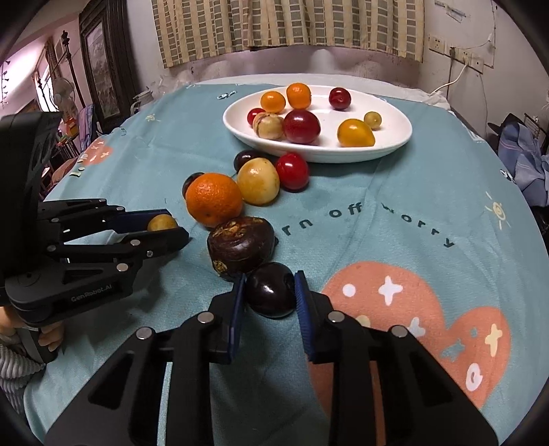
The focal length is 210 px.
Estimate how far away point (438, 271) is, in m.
0.113
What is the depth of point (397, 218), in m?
0.150
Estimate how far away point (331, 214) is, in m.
0.163
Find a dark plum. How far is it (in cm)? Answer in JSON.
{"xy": [271, 293], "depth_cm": 10.7}
